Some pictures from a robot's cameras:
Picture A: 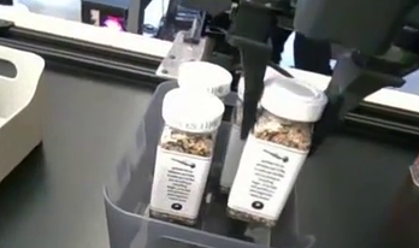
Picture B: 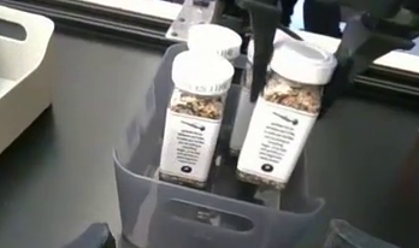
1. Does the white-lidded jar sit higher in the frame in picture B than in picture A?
yes
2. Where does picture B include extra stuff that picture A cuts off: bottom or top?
bottom
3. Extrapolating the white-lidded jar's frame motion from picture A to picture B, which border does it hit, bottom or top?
top
